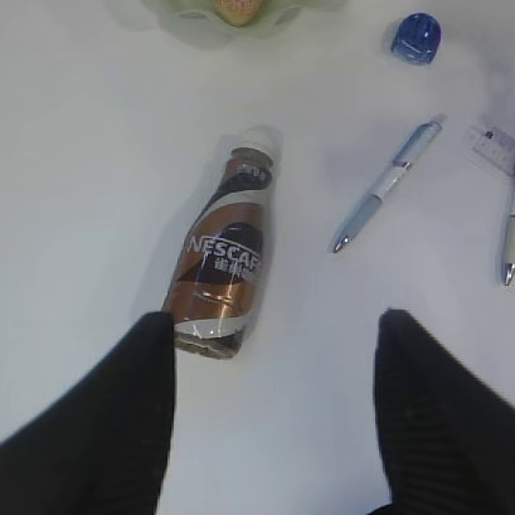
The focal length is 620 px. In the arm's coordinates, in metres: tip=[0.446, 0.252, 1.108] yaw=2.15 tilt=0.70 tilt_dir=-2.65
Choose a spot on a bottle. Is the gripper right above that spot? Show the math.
Bottle: pixel (219, 268)
Going straight down, the gripper lands at: (235, 389)
Gap right in the picture ≈ -0.013 m
Gap up in the picture ≈ 0.074 m
Picture right, in the arm's axes = (cos(yaw), sin(yaw)) = (cos(2.15), sin(2.15)) = (-0.547, 0.837)
Picture up, in the arm's axes = (-sin(yaw), cos(yaw)) = (-0.837, -0.547)
Move = gap right × picture right + gap up × picture up = -0.013 × (-0.547, 0.837) + 0.074 × (-0.837, -0.547) = (-0.055, -0.051) m
Target = tip + move = (0.446, 0.252) + (-0.055, -0.051) = (0.391, 0.201) m
Length of the move = √((-0.055)² + (-0.051)²) = 0.075 m
Lined up (within 0.02 m)? 0.075 ≥ 0.02, so no
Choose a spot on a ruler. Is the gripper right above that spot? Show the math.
Ruler: pixel (494, 144)
Going straight down, the gripper lands at: (235, 389)
Gap right in the picture ≈ 0.205 m
Gap up in the picture ≈ 0.192 m
Picture right, in the arm's axes = (cos(yaw), sin(yaw)) = (cos(2.15), sin(2.15)) = (-0.547, 0.837)
Picture up, in the arm's axes = (-sin(yaw), cos(yaw)) = (-0.837, -0.547)
Move = gap right × picture right + gap up × picture up = 0.205 × (-0.547, 0.837) + 0.192 × (-0.837, -0.547) = (-0.273, 0.067) m
Target = tip + move = (0.446, 0.252) + (-0.273, 0.067) = (0.173, 0.319) m
Length of the move = √((-0.273)² + 0.067²) = 0.281 m
Lined up (within 0.02 m)? 0.281 ≥ 0.02, so no
